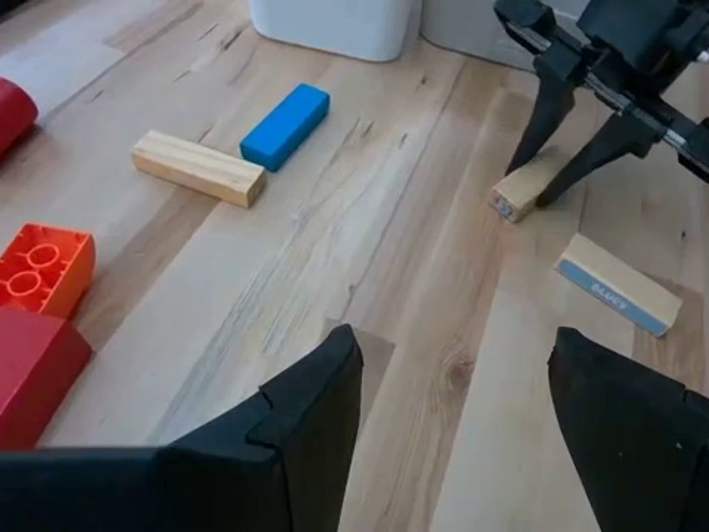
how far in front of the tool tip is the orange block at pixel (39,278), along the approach 110 mm in the pointing direction.
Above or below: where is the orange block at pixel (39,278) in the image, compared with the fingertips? The orange block at pixel (39,278) appears above the fingertips in the image.
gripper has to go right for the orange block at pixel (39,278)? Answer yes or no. no
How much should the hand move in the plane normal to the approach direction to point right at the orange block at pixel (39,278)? It's 184 mm to the left and 24 mm down in the gripper's frame.
